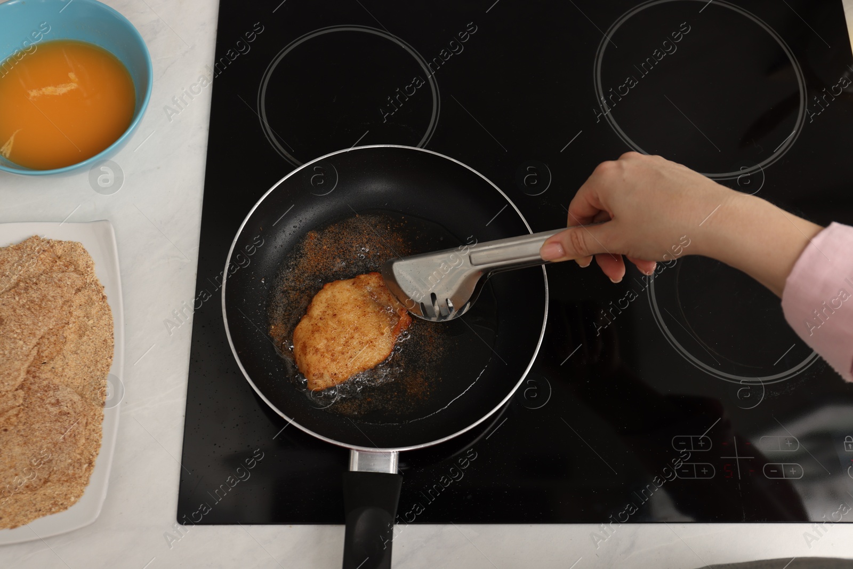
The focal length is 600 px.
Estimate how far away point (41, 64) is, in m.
0.478
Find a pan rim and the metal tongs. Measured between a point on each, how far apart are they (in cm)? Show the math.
Pan rim: at (337, 441), depth ≈ 41.5 cm
Metal tongs: at (457, 274), depth ≈ 44.6 cm
Offset across the image ≈ 14.4 cm
Depth offset = 44.6 - 41.5 = 3.1 cm
Distance = √(offset across the image² + depth offset²) = √(14.4² + 3.1²) = 14.7 cm
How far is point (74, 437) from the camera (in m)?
0.417
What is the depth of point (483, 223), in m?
0.500
